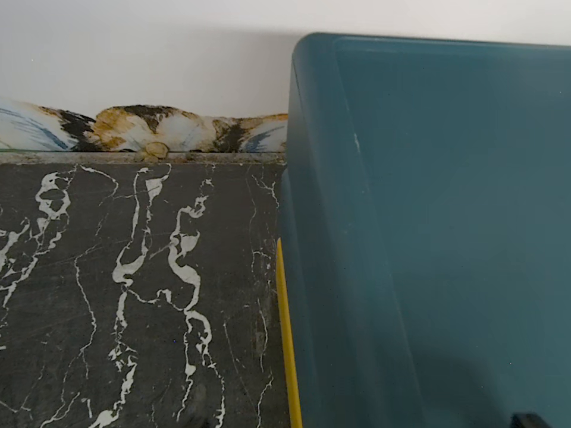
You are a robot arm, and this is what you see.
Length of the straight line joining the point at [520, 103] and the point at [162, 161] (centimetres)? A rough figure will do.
32 centimetres

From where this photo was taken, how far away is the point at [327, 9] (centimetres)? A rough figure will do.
30 centimetres

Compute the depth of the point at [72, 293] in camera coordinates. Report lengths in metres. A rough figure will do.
0.33 metres

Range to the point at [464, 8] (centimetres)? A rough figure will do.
30 centimetres

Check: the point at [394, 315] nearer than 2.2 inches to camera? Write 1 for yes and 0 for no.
0

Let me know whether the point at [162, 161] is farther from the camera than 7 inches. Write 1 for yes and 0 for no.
1

